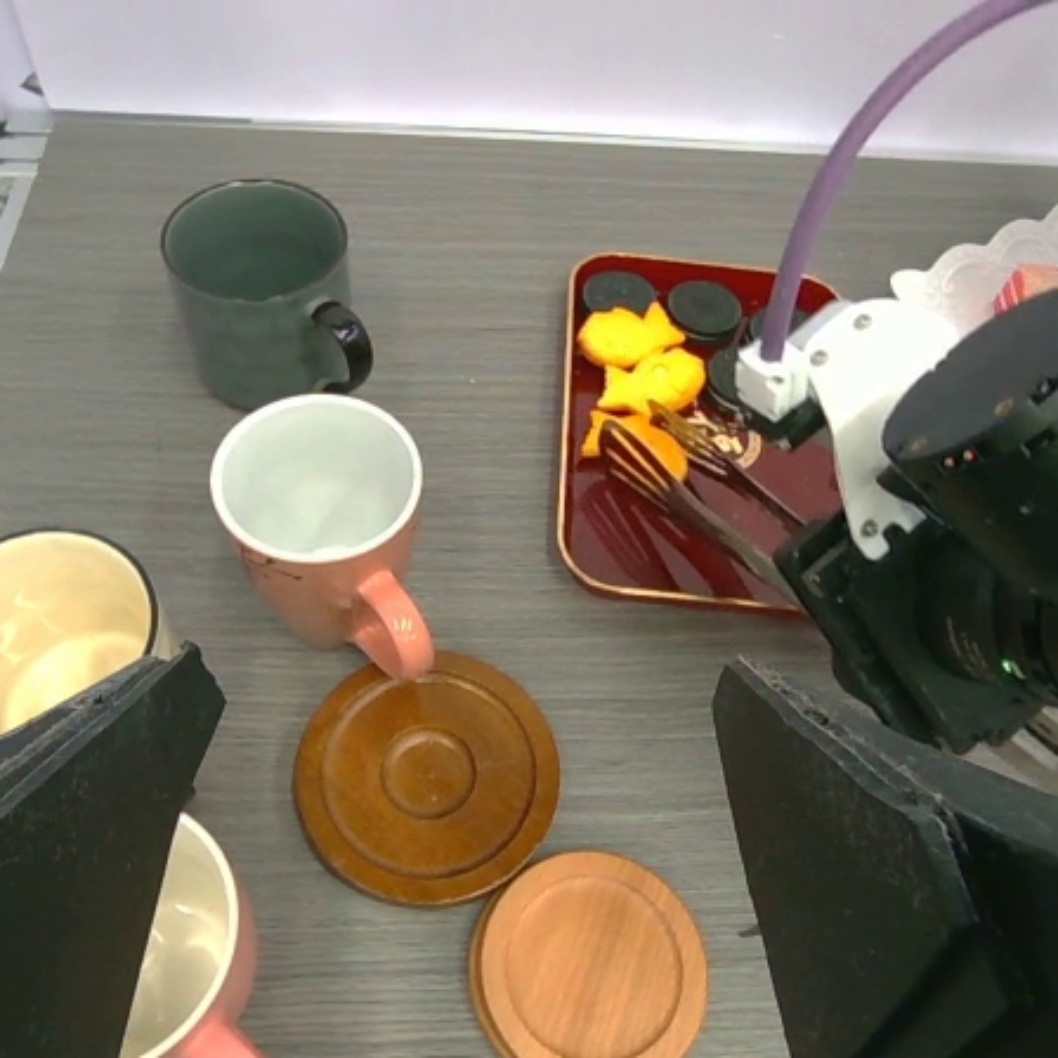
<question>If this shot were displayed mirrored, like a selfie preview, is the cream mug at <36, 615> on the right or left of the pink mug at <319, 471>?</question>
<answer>right</answer>
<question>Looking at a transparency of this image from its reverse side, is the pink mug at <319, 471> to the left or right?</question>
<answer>right</answer>
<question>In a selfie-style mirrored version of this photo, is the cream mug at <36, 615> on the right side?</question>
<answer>yes</answer>
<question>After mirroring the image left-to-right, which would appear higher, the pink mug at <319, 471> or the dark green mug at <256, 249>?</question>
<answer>the dark green mug</answer>
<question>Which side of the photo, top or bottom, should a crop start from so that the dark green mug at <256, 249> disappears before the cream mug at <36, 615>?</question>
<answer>top</answer>
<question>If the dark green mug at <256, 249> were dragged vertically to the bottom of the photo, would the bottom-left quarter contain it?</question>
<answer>yes</answer>
